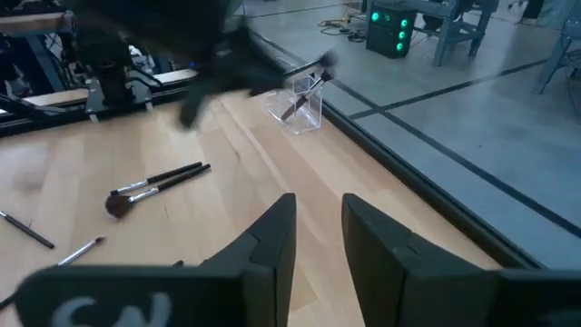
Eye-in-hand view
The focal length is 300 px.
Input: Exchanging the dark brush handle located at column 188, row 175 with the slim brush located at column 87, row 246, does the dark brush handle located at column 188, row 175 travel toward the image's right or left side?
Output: Left
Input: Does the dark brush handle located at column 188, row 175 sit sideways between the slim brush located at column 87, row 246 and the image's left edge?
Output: No
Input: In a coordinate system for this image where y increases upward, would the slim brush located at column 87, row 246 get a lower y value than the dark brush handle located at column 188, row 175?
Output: Yes
